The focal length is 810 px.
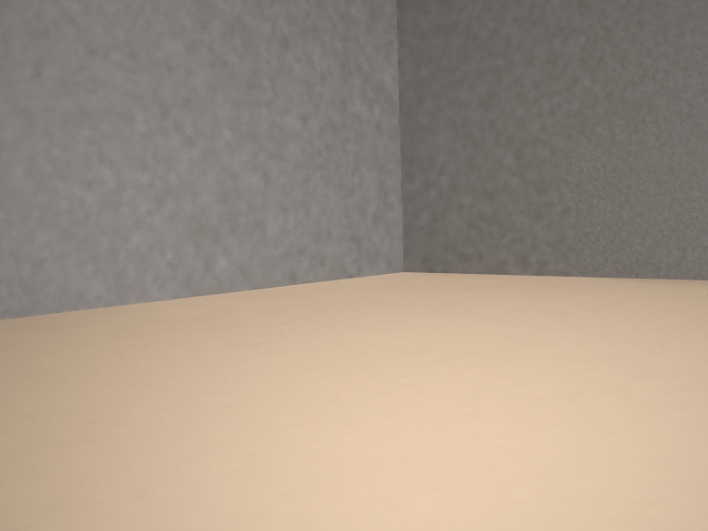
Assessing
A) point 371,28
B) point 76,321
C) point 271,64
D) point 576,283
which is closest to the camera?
point 76,321

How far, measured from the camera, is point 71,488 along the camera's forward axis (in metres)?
1.38

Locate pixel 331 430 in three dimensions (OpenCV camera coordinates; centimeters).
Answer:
(-4, 30, 165)

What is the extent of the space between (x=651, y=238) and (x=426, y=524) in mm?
3805

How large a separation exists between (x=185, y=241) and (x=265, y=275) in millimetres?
603

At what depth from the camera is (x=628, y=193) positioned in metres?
4.64

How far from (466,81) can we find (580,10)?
3.08 feet

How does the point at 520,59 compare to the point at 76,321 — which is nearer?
the point at 76,321

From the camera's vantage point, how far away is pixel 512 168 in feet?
16.9

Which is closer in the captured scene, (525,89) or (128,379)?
(128,379)

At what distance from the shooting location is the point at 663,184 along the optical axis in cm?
450

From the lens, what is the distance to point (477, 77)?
5263 millimetres

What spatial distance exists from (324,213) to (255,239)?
0.59m

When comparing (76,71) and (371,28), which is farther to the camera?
(371,28)

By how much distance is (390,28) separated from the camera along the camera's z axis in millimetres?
5637

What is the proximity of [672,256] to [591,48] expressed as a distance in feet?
4.28

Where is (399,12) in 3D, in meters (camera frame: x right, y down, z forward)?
(0.32, -1.82, 5.67)

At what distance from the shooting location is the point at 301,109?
5.00 m

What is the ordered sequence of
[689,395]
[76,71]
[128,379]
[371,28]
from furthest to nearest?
[371,28] → [76,71] → [128,379] → [689,395]

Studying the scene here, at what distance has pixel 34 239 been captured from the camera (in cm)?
379

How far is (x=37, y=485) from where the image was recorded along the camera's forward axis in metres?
1.40

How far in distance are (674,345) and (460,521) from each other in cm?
150

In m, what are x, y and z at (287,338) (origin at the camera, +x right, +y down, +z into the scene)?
(-0.22, 0.23, 2.85)
